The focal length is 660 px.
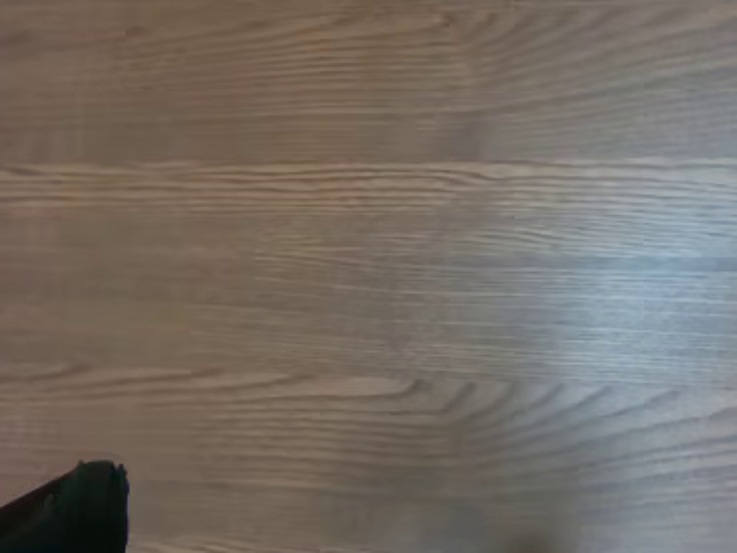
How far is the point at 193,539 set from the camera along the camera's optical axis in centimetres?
50.2

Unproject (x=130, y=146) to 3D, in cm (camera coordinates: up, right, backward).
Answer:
(10.6, -19.2, -56.3)

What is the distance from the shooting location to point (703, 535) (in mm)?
411

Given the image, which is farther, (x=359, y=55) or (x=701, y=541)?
(x=359, y=55)

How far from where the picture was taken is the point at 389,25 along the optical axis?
0.520 meters

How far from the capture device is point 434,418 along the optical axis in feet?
1.537

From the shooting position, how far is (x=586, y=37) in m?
0.478

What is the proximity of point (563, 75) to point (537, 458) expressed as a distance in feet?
0.920

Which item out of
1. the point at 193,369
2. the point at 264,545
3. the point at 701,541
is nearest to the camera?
the point at 701,541

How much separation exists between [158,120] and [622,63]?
0.372 m

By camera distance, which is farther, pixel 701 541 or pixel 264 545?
pixel 264 545

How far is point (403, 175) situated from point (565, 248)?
0.438 feet

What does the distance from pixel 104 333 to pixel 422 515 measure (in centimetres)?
28.5

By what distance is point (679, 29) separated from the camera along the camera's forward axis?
0.460 m

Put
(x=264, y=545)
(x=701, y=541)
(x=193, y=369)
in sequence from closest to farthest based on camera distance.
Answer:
(x=701, y=541), (x=264, y=545), (x=193, y=369)

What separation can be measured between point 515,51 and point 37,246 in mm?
415

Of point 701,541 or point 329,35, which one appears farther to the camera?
point 329,35

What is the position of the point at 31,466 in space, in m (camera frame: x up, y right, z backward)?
(-0.146, -0.257, -0.544)

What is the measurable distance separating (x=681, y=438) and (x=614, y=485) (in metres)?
0.055

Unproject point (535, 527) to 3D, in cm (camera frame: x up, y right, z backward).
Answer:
(-17.1, 11.4, -44.0)

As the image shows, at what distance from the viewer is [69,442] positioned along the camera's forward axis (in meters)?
0.539

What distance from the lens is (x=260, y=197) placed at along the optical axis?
52.7 cm

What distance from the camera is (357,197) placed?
506 millimetres
